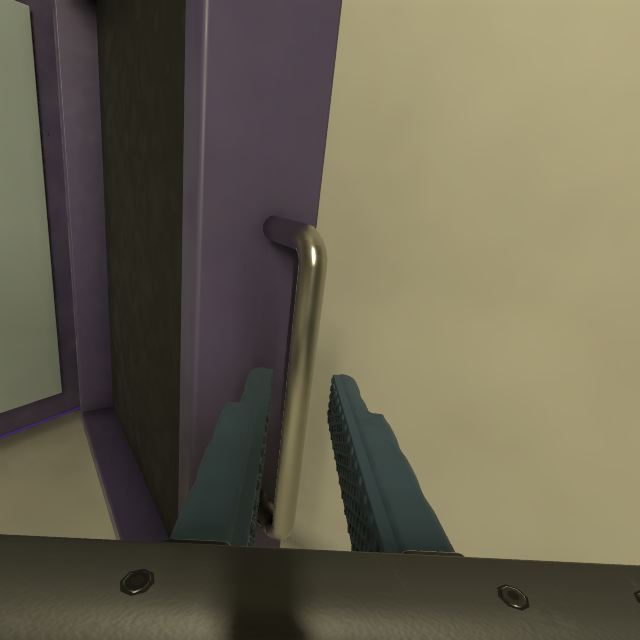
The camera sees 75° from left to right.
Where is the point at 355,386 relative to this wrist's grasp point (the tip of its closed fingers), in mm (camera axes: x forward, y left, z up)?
(-16, -26, 6)

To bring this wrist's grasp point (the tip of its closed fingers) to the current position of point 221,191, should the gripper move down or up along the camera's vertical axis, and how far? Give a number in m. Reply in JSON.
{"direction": "up", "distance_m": 0.100}

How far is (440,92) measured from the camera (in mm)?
410

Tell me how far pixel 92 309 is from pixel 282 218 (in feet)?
1.968

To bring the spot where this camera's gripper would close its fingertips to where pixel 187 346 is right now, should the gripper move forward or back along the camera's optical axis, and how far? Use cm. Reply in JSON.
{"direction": "forward", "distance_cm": 2.7}

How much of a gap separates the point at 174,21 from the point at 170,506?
494 mm

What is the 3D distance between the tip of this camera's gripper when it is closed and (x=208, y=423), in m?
0.072

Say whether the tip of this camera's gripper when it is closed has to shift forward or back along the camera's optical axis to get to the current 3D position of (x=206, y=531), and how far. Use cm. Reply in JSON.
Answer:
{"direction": "back", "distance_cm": 11.7}

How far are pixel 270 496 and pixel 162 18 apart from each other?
407 millimetres

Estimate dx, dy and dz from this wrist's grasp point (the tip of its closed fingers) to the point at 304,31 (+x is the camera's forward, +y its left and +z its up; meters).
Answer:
(-0.002, -0.002, 0.178)

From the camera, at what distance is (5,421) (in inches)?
27.33

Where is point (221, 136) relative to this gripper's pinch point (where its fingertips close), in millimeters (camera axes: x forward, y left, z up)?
(-9, 37, 123)

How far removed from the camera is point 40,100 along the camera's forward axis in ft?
2.023

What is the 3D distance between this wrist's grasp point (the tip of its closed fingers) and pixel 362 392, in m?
0.336

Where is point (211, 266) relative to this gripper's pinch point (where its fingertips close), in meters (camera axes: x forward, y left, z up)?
(0.009, 0.046, 0.064)

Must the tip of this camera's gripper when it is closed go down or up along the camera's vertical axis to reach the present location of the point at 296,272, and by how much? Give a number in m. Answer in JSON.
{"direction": "up", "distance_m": 0.065}

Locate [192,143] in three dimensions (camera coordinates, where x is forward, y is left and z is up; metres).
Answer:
(0.198, 0.061, 0.084)

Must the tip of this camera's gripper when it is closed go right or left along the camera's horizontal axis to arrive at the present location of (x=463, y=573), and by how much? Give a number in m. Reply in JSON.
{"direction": "right", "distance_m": 0.034}

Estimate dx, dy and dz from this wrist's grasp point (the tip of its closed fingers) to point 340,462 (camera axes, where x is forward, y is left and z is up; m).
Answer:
(-0.052, -0.017, -0.016)

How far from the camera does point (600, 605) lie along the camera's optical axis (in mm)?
67
